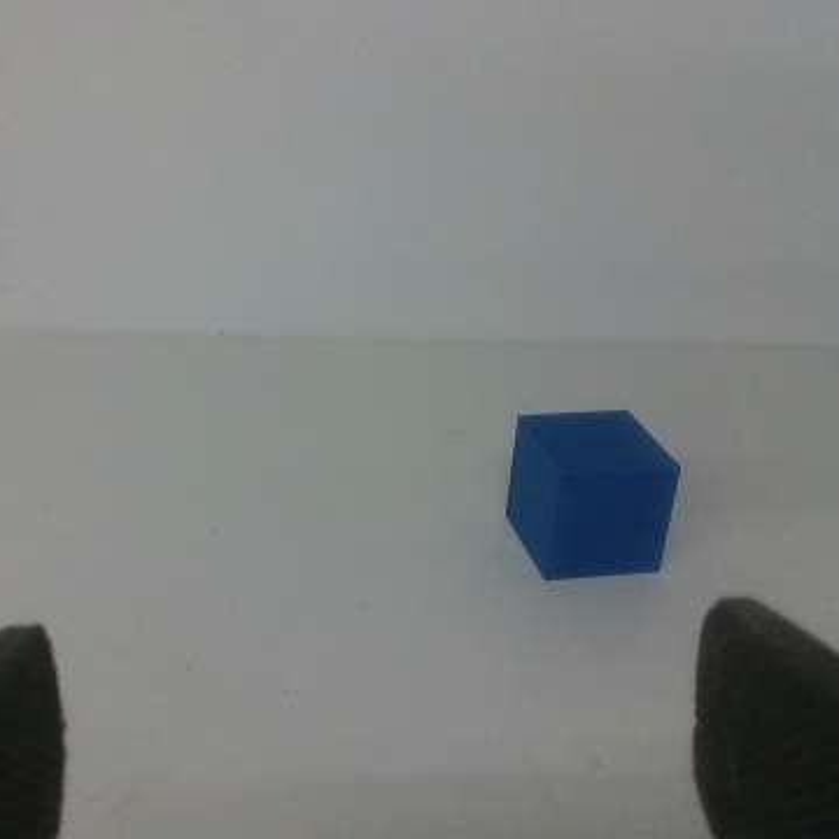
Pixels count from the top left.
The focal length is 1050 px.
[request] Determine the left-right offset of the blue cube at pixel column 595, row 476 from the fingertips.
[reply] right: 92 millimeters
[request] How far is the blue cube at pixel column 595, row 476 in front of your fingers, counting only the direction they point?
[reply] about 282 millimeters
